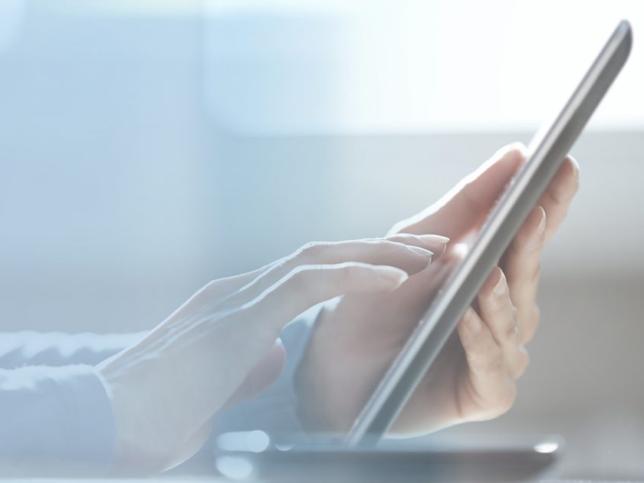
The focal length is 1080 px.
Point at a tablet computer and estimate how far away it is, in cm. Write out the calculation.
Position in the image: (489, 244)
Opposite edges: (356, 445), (628, 24)
Apparent size = sqrt((628 - 356)^2 + (445 - 24)^2) = 501 px
Actual size: about 23.0 cm
Depth = focal length * actual size / apparent size = 1080 * 23.0 / 501 = 49.6 cm
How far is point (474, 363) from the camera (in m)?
0.638
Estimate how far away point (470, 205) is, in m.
0.637
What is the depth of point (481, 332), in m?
0.633
